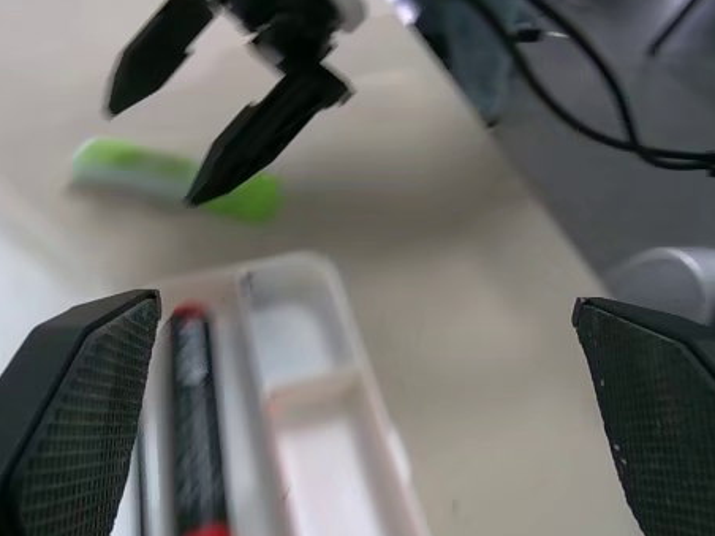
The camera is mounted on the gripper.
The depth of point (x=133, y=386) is 8.8 cm.
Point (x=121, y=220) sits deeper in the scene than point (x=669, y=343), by 23.9 cm.
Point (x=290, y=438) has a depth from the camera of 23.4 cm.
